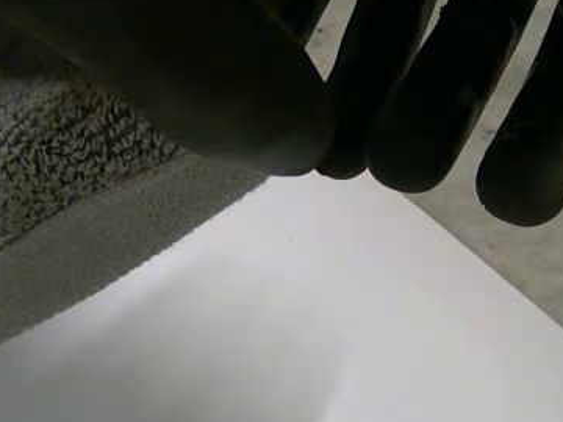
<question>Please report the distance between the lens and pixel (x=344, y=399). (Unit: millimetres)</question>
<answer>roughly 304 mm</answer>
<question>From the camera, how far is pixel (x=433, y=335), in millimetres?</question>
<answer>roughly 423 mm</answer>
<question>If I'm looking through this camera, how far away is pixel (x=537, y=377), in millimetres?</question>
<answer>roughly 482 mm</answer>
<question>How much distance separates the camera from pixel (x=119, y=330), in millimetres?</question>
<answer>roughly 253 mm</answer>
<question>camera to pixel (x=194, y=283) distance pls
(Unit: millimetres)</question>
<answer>roughly 306 mm</answer>
